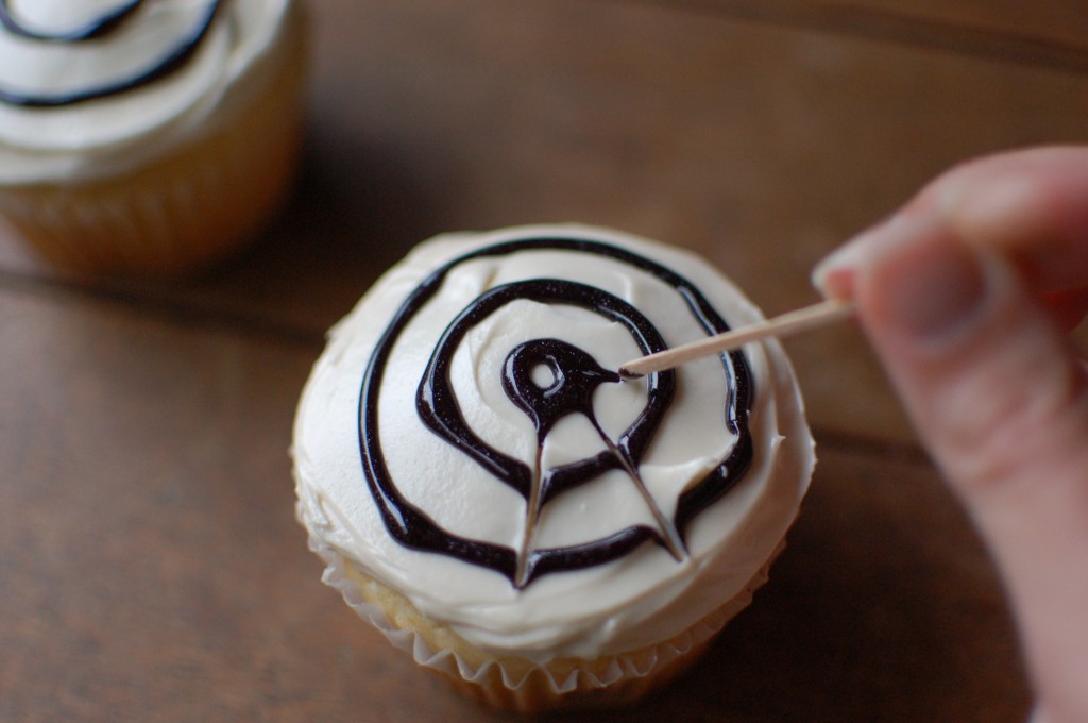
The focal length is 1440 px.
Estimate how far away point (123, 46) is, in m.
0.241
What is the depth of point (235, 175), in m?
0.255
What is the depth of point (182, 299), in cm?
26.8
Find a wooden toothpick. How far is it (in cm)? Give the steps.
Location: (741, 337)
Endpoints: (619, 372), (852, 305)
Size in pixels = sqrt((852 - 619)^2 + (372 - 305)^2) = 242 px
True size: about 3.1 cm
Distance = focal length * true size / size in pixels = 1440 * 3.1 / 242 = 18.4 cm
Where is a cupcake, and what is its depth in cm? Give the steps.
Location: (549, 460)
Endpoints: (298, 425), (802, 495)
Size in pixels = sqrt((802 - 298)^2 + (495 - 425)^2) = 509 px
True size: about 7.1 cm
Distance = focal length * true size / size in pixels = 1440 * 7.1 / 509 = 20.1 cm
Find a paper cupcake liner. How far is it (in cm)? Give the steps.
Location: (542, 678)
Endpoints: (323, 581), (692, 662)
Size in pixels = sqrt((692 - 323)^2 + (662 - 581)^2) = 378 px
True size: about 5.4 cm
Distance = focal length * true size / size in pixels = 1440 * 5.4 / 378 = 20.6 cm
